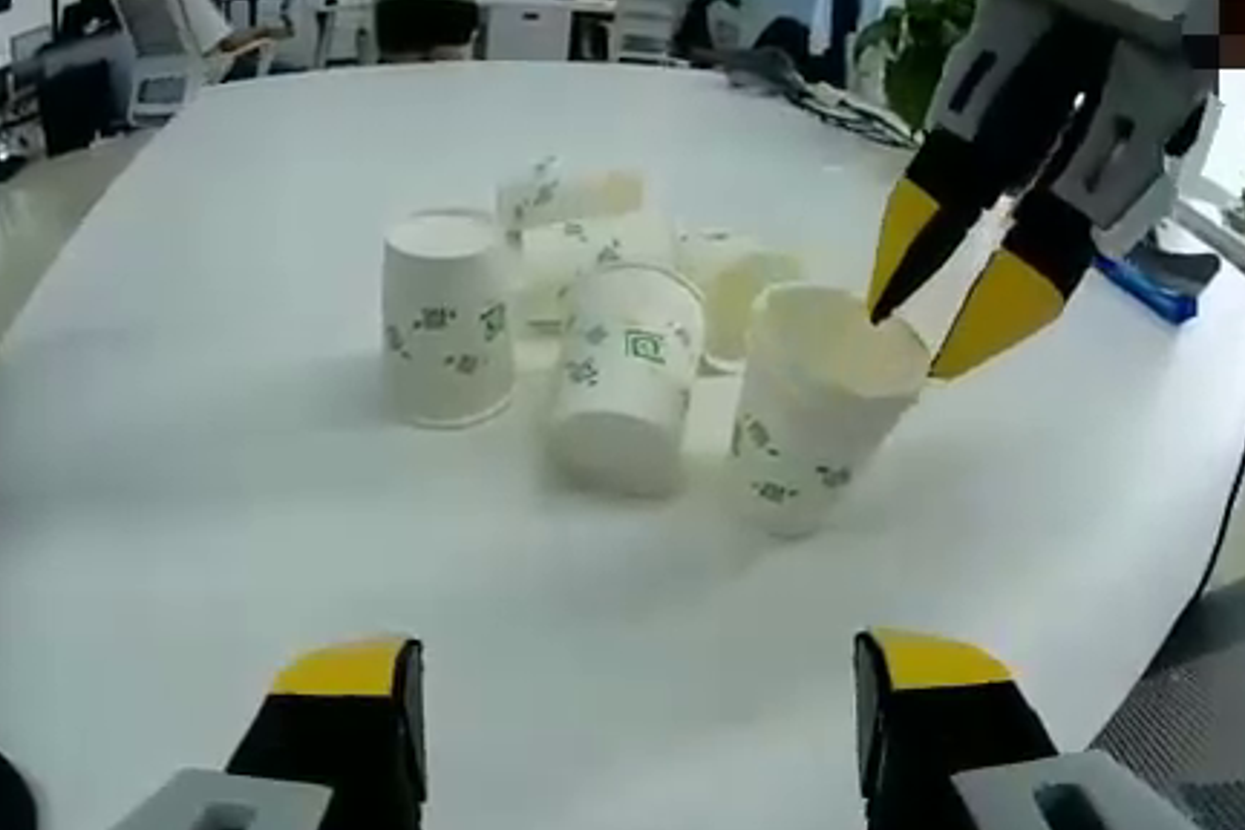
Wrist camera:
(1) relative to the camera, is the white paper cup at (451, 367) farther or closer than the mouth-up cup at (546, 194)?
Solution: Closer
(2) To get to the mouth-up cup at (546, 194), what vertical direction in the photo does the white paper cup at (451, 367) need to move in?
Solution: Up
